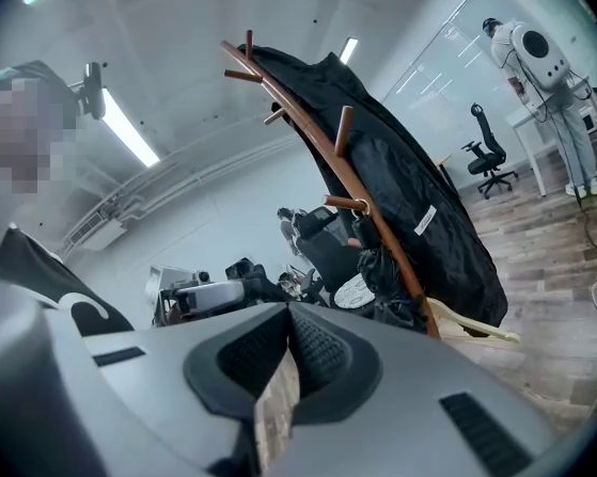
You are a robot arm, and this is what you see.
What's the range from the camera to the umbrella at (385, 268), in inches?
10.5

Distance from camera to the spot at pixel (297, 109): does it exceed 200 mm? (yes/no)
Yes

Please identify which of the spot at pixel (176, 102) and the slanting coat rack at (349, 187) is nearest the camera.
slanting coat rack at (349, 187)

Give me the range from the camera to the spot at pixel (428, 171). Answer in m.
0.241

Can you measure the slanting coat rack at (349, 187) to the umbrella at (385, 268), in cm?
16.7

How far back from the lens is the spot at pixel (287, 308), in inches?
4.0

